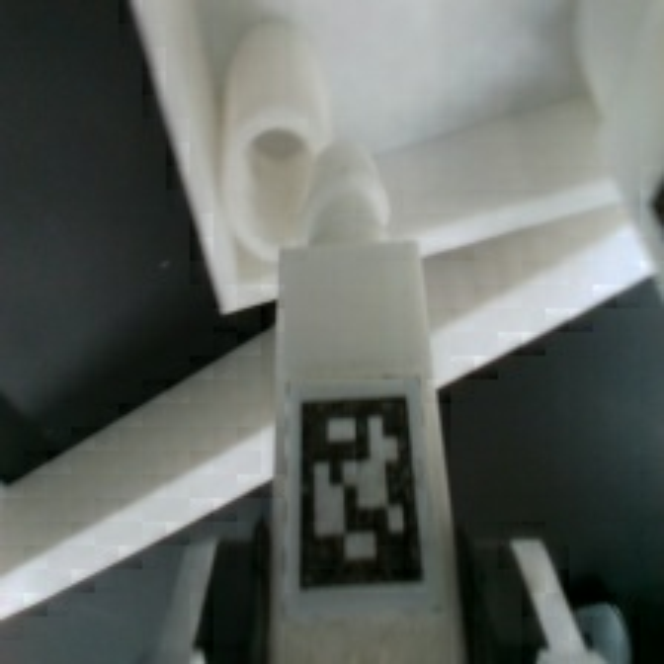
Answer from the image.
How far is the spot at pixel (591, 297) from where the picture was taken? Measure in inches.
around 6.9 inches
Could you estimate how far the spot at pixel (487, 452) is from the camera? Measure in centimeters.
around 27.0 centimeters
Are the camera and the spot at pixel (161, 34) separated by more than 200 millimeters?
no
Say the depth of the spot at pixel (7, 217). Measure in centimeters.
around 16.7 centimeters
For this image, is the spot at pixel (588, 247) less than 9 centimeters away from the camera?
no
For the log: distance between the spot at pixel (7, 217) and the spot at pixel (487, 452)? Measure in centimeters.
around 23.7 centimeters
